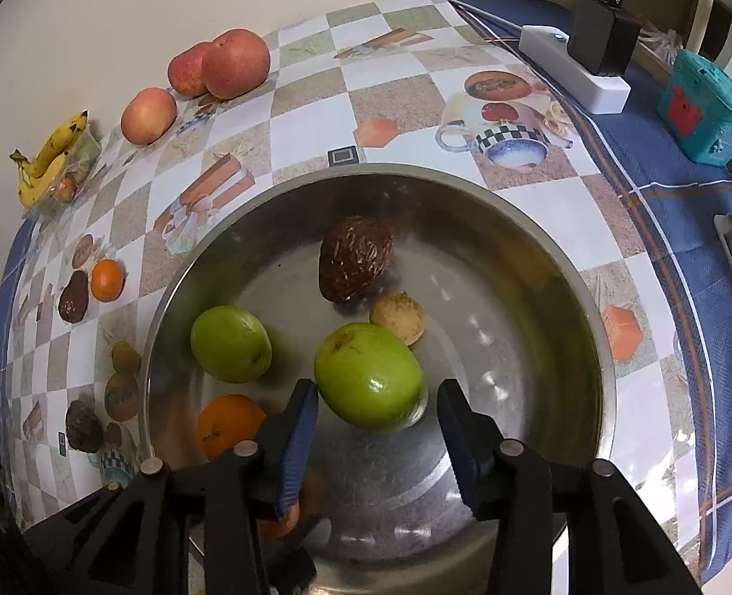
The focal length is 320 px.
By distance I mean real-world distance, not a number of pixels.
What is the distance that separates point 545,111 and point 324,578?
32.0cm

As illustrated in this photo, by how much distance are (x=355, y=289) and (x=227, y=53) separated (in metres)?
0.278

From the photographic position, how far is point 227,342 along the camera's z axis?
0.142m

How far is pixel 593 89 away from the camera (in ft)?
0.541

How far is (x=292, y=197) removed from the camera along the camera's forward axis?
16.7cm

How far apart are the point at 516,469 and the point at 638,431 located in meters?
0.116

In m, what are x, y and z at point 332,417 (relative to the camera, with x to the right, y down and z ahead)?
(-0.017, 0.059, 0.152)

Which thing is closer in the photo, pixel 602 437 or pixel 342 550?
pixel 602 437

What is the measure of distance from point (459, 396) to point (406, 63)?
0.852 feet

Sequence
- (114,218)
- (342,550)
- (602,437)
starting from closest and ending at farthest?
1. (602,437)
2. (342,550)
3. (114,218)

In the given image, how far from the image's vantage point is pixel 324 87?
229 millimetres

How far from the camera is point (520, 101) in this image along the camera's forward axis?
0.183m

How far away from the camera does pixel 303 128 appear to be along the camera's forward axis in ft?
0.713

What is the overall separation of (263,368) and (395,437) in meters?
0.072

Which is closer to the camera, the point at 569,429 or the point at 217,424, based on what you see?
the point at 569,429

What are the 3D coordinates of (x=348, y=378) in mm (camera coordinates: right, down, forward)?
(-6, 29, 113)

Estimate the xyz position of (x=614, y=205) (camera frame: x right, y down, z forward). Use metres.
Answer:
(0.153, -0.059, 0.150)

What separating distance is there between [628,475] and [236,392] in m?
0.219

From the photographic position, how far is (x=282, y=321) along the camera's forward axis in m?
0.175

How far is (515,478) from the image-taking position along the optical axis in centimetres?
6.2

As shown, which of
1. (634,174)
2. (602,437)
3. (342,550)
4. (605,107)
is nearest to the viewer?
(602,437)

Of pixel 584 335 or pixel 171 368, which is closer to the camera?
pixel 584 335

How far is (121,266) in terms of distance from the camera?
23.0 centimetres
